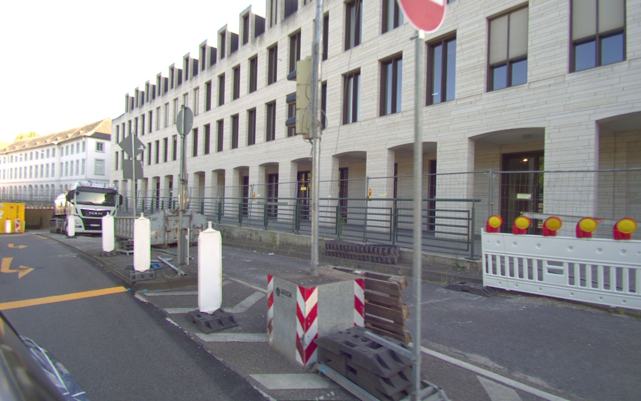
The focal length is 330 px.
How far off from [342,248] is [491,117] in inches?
280

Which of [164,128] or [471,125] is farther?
[164,128]

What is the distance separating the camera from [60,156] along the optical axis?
65776 mm

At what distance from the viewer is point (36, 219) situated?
179 feet

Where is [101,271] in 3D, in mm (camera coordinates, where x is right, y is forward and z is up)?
(-5286, 8250, -1725)

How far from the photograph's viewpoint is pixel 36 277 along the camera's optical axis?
755 cm

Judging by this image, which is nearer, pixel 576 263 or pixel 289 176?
pixel 576 263

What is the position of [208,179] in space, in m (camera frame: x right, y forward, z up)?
(-9.18, 28.53, 1.67)

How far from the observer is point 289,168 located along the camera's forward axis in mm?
20259

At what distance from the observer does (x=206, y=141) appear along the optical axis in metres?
29.8

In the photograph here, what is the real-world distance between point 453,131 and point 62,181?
2975 inches

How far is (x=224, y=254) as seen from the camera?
37.6 feet

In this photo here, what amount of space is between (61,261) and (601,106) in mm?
16230

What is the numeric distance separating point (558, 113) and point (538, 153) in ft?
12.0

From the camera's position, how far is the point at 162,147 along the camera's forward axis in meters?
36.5

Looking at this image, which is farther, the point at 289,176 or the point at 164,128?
the point at 164,128

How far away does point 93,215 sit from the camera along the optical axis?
2109 centimetres

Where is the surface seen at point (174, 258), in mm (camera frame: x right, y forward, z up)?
(-4426, 10469, -1793)

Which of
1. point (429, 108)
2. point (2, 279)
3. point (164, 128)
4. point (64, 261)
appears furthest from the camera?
point (164, 128)

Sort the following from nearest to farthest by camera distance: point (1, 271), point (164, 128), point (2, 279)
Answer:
point (2, 279), point (1, 271), point (164, 128)

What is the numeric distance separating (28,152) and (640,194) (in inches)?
3888

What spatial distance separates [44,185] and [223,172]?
6277cm

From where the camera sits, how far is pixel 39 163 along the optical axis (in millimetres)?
71233
